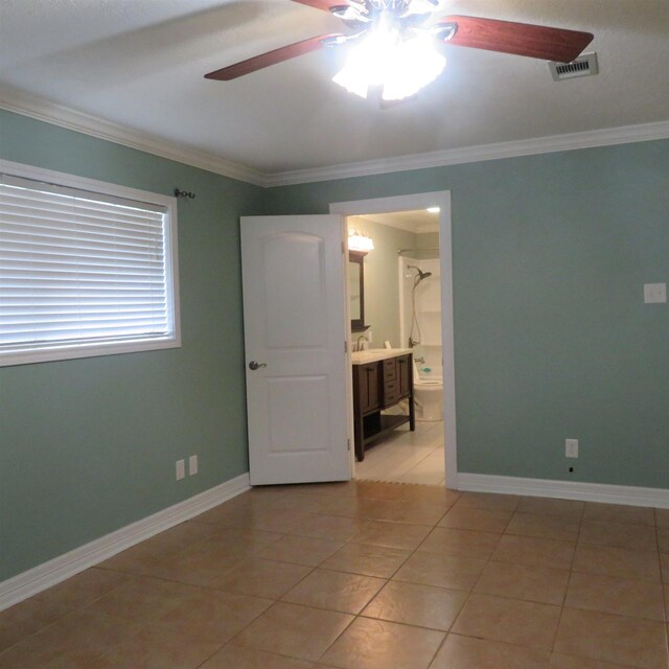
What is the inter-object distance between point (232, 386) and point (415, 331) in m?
3.54

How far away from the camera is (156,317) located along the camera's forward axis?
370 centimetres

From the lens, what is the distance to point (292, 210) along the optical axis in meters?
4.75

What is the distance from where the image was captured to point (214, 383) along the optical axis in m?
4.18

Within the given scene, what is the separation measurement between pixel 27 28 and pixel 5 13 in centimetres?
12

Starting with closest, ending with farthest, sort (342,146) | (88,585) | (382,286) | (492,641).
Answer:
(492,641), (88,585), (342,146), (382,286)

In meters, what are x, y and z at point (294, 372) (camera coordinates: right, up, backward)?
(-0.29, -0.27, -4.48)

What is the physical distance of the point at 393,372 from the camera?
5797 mm

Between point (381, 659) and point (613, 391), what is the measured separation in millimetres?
2367

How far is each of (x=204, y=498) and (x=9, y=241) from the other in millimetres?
2030

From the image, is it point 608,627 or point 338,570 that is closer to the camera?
point 608,627

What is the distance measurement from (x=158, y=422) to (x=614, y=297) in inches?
113

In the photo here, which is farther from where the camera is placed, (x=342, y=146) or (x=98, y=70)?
(x=342, y=146)

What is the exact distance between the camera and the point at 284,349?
4.48 metres

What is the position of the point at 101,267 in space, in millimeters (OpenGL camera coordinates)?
(-1237, 359, -3316)

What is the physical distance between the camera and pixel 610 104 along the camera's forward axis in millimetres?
3236

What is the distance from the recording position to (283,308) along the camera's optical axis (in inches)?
176

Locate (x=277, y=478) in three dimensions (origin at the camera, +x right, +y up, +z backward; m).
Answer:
(-0.41, -1.04, -4.50)

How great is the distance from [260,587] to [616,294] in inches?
106

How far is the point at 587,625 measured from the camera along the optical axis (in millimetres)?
2477

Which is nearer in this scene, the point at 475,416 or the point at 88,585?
the point at 88,585

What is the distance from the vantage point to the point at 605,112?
3.38 meters

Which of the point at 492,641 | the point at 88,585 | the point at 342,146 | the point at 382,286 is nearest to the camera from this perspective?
the point at 492,641
